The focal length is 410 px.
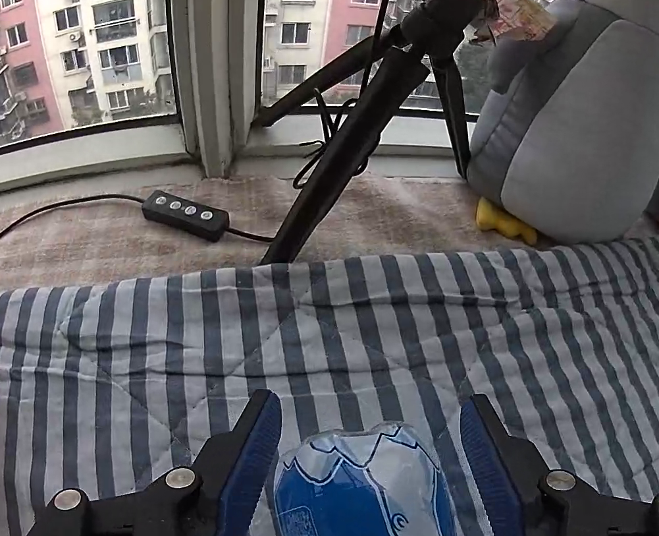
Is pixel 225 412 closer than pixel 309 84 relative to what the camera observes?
Yes

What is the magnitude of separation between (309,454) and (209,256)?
17.1cm

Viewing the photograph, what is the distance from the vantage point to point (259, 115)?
0.32 meters

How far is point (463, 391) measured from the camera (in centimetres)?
20.7

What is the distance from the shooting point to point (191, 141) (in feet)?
1.03

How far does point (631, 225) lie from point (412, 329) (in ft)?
0.81

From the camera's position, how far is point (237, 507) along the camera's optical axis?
0.238 feet

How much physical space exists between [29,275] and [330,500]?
0.890ft

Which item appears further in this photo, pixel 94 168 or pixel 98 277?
pixel 94 168

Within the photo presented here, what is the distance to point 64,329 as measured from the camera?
20.7cm

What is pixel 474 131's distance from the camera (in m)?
0.31

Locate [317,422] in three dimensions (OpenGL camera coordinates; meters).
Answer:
(-0.007, -0.077, -0.192)

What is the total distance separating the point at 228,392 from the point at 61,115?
0.31 metres

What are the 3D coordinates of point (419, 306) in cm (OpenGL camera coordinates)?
(5.4, -2.3, -23.7)

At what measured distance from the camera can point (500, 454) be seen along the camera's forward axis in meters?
0.08

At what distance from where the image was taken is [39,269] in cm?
25.0

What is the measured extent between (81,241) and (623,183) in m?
0.43

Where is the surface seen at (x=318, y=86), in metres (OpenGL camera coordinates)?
(-0.010, 0.126, -0.263)

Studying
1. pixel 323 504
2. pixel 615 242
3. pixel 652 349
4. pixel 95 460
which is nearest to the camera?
pixel 323 504

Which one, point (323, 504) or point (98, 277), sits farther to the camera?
point (98, 277)

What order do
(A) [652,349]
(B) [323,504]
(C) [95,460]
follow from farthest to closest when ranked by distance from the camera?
(A) [652,349] → (C) [95,460] → (B) [323,504]

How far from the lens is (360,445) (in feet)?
0.43

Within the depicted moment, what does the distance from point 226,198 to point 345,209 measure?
0.302 feet
